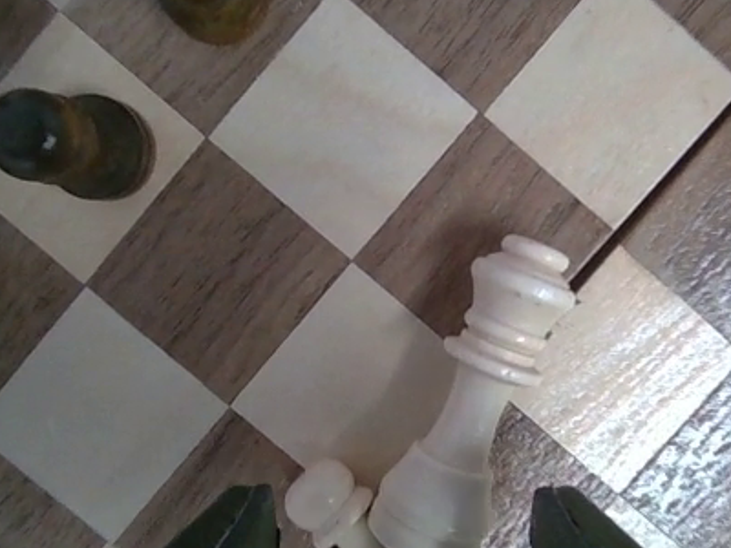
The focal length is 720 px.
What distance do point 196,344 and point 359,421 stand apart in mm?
29

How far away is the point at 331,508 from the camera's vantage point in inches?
4.34

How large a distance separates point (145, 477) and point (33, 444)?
0.061 ft

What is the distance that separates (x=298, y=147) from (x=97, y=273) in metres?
0.04

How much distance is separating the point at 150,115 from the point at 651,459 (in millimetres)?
97

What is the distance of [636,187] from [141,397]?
8.6 centimetres

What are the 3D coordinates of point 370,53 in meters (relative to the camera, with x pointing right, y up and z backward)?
(0.001, 0.034, -0.110)

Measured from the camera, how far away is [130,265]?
0.12 m

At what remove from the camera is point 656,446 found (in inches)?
4.51

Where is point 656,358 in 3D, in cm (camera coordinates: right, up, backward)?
(4.7, -1.4, -11.3)

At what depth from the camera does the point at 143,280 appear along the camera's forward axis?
0.12 m

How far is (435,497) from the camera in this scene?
0.332ft

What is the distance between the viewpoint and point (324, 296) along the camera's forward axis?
4.48 inches

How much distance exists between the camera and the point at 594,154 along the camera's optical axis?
0.11 m

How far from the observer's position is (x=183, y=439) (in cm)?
11.7

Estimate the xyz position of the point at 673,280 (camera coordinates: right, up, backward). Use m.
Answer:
(0.049, -0.001, -0.112)

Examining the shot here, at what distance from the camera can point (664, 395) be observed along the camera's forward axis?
4.47 inches

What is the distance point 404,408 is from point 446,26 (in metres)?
0.06
